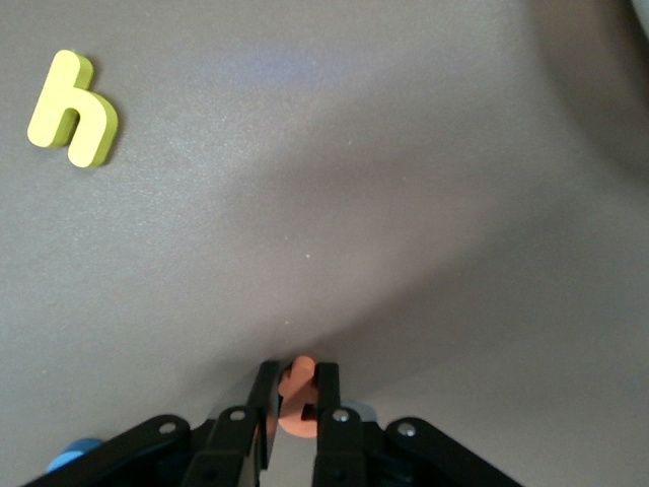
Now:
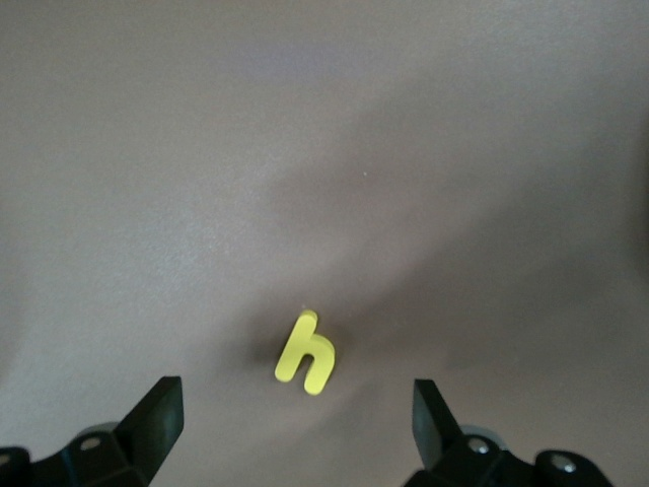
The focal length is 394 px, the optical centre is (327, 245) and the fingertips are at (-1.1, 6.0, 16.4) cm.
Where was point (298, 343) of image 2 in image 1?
[57, 91]
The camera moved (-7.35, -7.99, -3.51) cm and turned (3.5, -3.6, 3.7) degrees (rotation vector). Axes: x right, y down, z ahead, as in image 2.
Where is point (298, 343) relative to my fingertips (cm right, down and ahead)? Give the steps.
Same point in image 1: (57, 91)
Lens distortion: small
Corrected for the turn = (57, 91) rotated by (-3.5, 3.6, -3.7) degrees = (89, 139)
Parallax in x = 89 − 298 = -209 px
Pixels from centre = 89 − 327 = -238 px
Depth = (focal length × move right − pixels from centre × move ahead) ÷ parallax = (394 × (-7.35) − (-238) × (-3.51)) ÷ (-209) = (-2895.9 − 835.38) ÷ (-209) = -3731.28 ÷ (-209) = 17.9 cm
Right of the camera = (x − centre x) × depth ÷ focal length = (298 − 327) × 17.9 ÷ 394 = -1.3 cm
Down from the camera = (y − centre y) × depth ÷ focal length = (343 − 245) × 17.9 ÷ 394 = 4.5 cm
Offset = (right, down, depth) − fingertips = (-1.3, 4.5, 17.9) − (-1.1, 6.0, 16.4) = (-0.2, -1.5, 1.5) cm
Between the fingers? no
